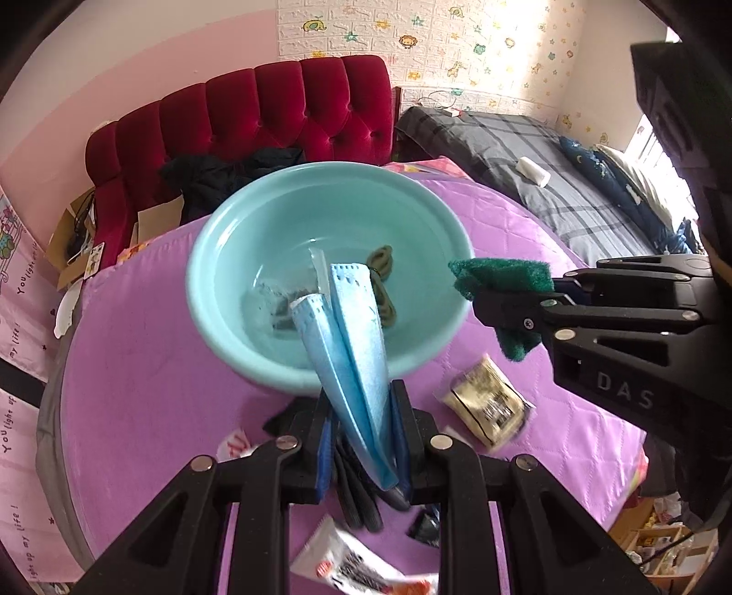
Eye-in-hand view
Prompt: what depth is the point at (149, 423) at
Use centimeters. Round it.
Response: 23

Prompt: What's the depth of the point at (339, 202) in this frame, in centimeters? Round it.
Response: 33

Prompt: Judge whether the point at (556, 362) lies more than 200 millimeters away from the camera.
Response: no

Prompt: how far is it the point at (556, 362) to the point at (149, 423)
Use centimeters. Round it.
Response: 36

